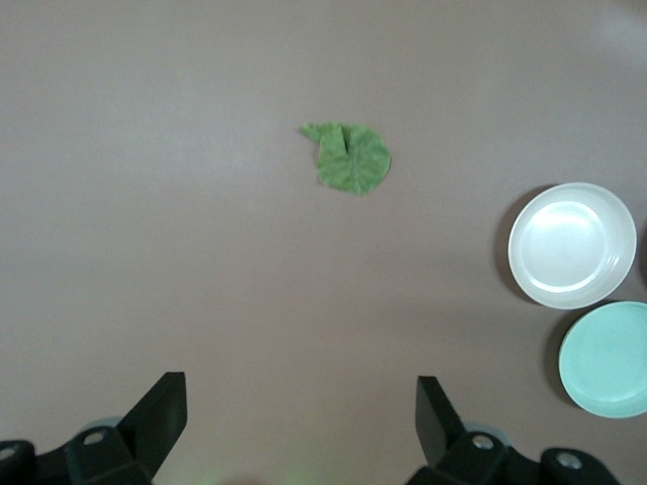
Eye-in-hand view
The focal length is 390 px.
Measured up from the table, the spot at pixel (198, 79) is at 0.0 centimetres.
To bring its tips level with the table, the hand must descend 47.8 centimetres.
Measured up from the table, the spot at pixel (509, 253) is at 2.0 centimetres.
